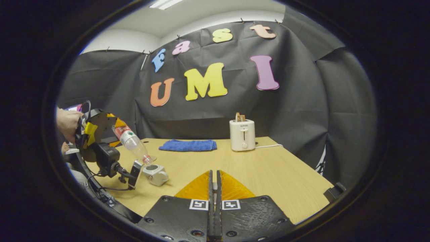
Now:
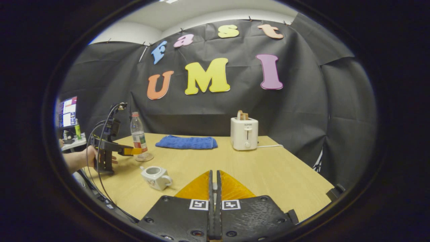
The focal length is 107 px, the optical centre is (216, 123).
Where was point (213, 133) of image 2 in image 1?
[215, 137]
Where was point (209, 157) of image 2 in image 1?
[208, 158]
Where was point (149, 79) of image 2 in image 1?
[151, 87]
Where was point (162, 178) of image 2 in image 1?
[159, 174]
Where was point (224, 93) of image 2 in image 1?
[222, 97]
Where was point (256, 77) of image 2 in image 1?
[251, 79]
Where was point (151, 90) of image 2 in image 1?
[154, 97]
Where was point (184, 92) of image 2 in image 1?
[185, 98]
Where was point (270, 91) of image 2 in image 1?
[267, 92]
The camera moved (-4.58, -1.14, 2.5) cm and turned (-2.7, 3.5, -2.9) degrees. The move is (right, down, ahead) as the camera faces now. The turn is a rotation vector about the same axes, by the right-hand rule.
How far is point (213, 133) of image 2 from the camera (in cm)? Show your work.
Match in image 1: (215, 137)
Lens distortion: small
Without the rotation = (215, 137) rotated by (2.7, -3.5, 2.9) degrees = (208, 132)
Parallax in x = 208 − 213 = -5 px, too small to triangulate
Depth ≈ 78.3 cm
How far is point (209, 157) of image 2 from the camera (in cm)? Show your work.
Match in image 1: (208, 158)
Lens distortion: too large to triangulate
Depth ≈ 44.3 cm
